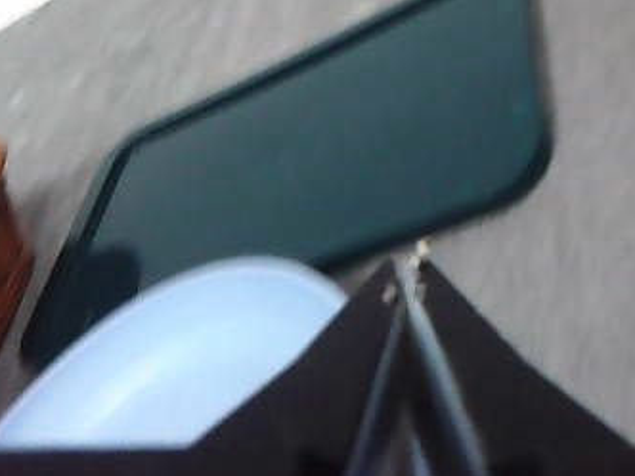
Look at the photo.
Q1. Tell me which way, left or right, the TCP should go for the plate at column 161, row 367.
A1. Left.

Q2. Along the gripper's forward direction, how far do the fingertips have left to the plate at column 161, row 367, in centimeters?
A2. Approximately 15.7 centimeters.

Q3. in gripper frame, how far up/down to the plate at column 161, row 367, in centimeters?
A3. Down 12.8 centimeters.

